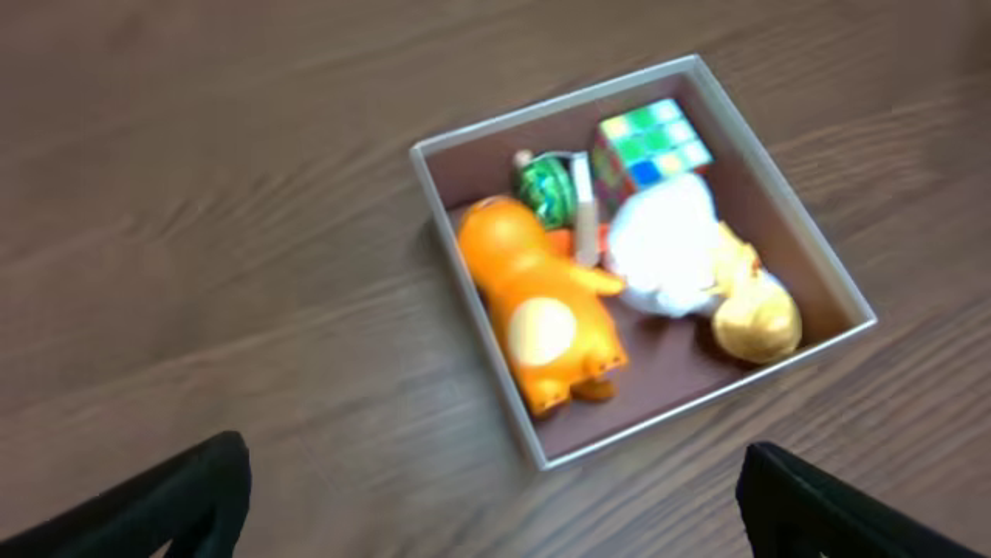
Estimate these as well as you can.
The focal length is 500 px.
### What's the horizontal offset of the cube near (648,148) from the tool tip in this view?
Right by 101 millimeters.

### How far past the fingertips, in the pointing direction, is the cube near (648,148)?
272 millimeters.

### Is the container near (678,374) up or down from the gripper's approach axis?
Down.

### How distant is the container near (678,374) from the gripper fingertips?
274 millimeters.

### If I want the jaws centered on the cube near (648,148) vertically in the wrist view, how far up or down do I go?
Up by 3 millimeters.

